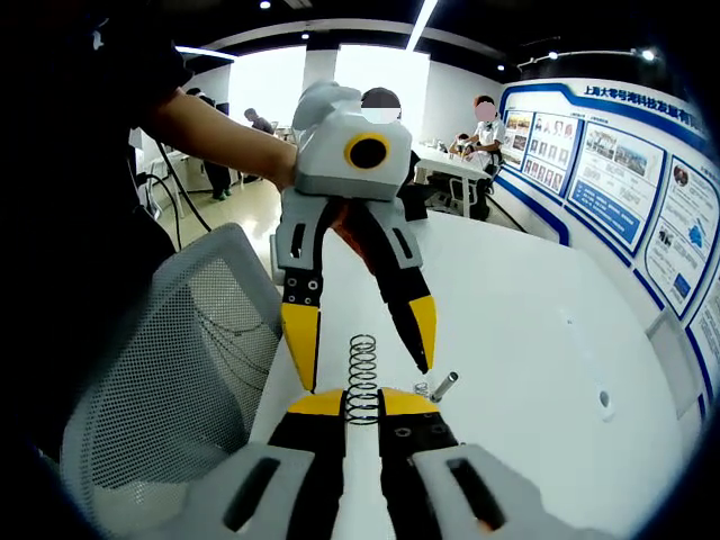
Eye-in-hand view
The picture puts the pin at (441, 386) at a depth of 10 inches.
Between the spot at (389, 118) and the spot at (305, 83), the one that lies farther from the camera is the spot at (305, 83).
Comparing how far the spot at (433, 99) and the spot at (521, 234) are from the camera, the nearer is the spot at (521, 234).
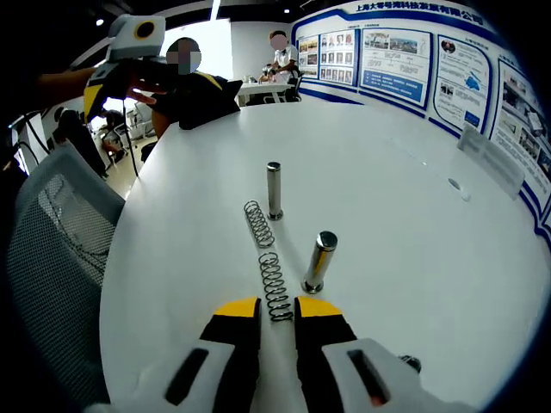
The picture puts the pin at (318, 261) at a depth of 4 inches.
Between the spot at (315, 66) and the spot at (328, 110), the one that lies farther from the camera is the spot at (315, 66).
Comparing how far the spot at (243, 96) and the spot at (420, 199) are from the camera, the nearer is the spot at (420, 199).
